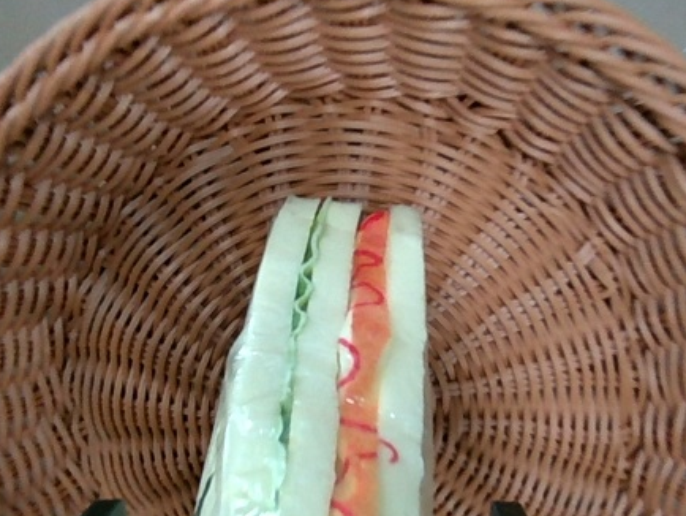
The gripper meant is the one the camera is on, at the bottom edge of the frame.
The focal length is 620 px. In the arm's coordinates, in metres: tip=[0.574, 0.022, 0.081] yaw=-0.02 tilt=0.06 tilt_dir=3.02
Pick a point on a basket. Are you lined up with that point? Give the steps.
Basket: pixel (633, 372)
Going straight down, the gripper lands at: (312, 510)
Gap right in the picture ≈ 0.110 m
Gap up in the picture ≈ 0.020 m
Picture right, in the arm's axes = (cos(yaw), sin(yaw)) = (cos(-0.02), sin(-0.02)) = (1.000, -0.020)
Picture up, in the arm's axes = (-sin(yaw), cos(yaw)) = (0.020, 1.000)
Move = gap right · picture right + gap up · picture up = 0.110 · (1.000, -0.020) + 0.020 · (0.020, 1.000) = (0.110, 0.018) m
Goal = tip + move = (0.574, 0.022) + (0.110, 0.018) = (0.684, 0.040) m
Length of the move = √(0.110² + 0.018²) = 0.111 m
Lined up (within 0.02 m)? 0.111 ≥ 0.02, so no
